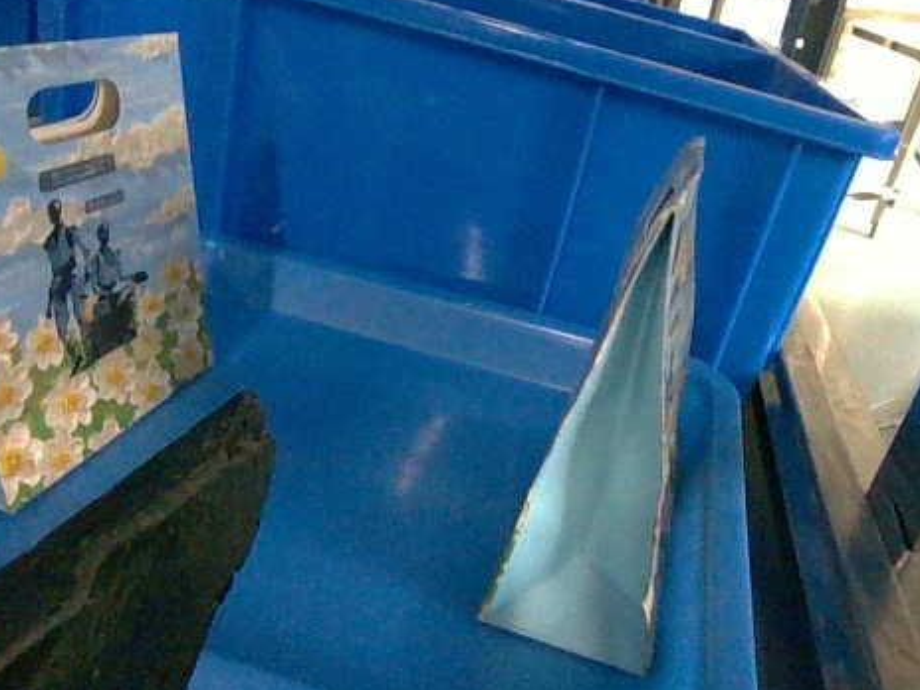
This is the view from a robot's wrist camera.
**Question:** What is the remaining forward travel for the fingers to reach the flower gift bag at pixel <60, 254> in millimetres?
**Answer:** The flower gift bag at pixel <60, 254>: 168 millimetres.

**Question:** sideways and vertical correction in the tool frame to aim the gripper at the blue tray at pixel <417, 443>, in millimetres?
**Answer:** The in-plane displacement from the gripper axis to the blue tray at pixel <417, 443> amounts to 61 millimetres left and 189 millimetres down.

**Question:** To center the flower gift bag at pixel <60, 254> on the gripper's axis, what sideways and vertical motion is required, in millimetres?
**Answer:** It's 182 millimetres left and 80 millimetres down in the gripper's frame.

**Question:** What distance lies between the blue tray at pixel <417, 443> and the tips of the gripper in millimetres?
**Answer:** 272 millimetres in a straight line.

